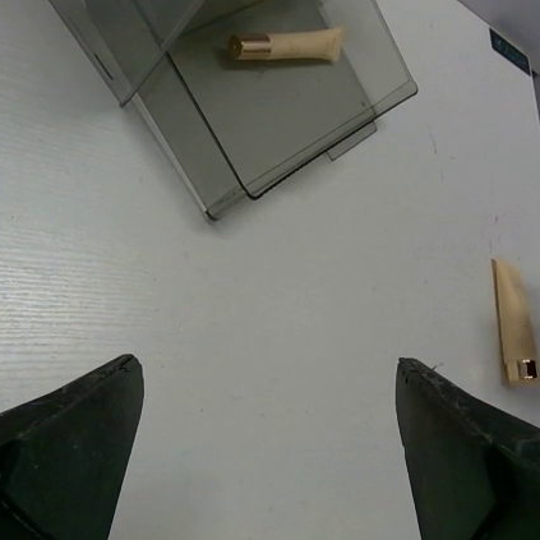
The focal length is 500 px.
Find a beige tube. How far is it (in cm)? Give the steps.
Position in the image: (513, 319)
Endpoints: (504, 260), (523, 383)
Size in the image = sqrt((523 - 504)**2 + (383 - 260)**2) = 124 px
Real size ~ 14.3 cm
Depth = focal length * real size / size in the image = 500 * 14.3 / 124 = 57.7 cm
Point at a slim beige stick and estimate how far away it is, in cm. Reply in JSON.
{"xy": [282, 47], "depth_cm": 39.1}
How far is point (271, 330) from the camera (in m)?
0.365
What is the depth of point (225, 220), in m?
0.357
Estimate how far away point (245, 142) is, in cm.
37.9
